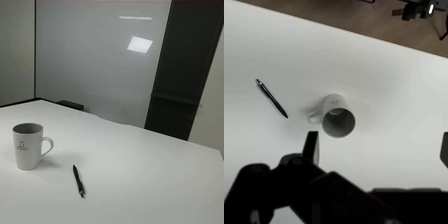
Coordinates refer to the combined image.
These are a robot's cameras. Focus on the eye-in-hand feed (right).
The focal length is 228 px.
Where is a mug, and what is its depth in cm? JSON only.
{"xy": [336, 104], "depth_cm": 56.8}
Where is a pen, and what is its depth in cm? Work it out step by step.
Position in the image: (272, 98)
Endpoints: (256, 79), (288, 117)
Apparent size = √((288 - 256)² + (117 - 79)²) = 50 px
Actual size ≈ 13.9 cm
Depth = focal length · actual size / apparent size = 228 · 13.9 / 50 = 63.4 cm
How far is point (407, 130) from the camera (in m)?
0.737
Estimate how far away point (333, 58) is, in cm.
62.6
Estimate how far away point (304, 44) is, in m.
0.605
